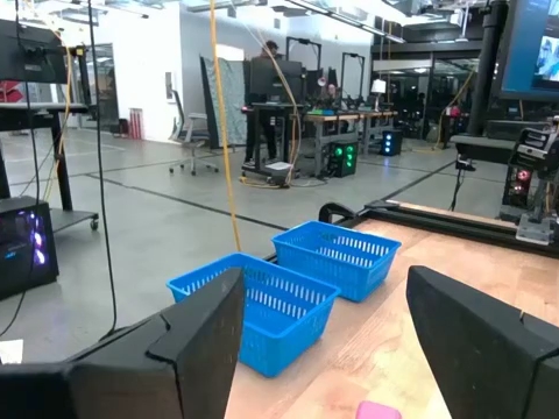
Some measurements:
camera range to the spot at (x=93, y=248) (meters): 2.722
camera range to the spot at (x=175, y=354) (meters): 0.060
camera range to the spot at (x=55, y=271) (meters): 2.282
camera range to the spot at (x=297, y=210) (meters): 3.739
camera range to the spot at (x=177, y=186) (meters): 4.440
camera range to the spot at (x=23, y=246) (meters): 2.131
